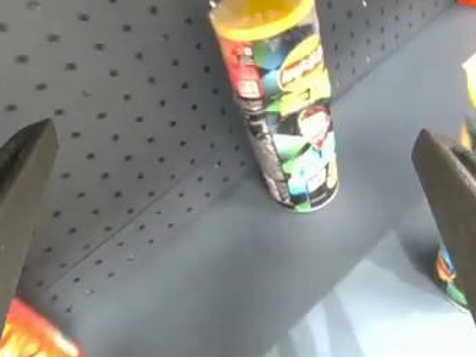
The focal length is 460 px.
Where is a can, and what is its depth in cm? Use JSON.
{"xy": [264, 20], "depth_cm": 29.6}
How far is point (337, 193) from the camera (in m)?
0.452
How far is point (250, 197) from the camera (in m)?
0.471
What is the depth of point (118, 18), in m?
0.325
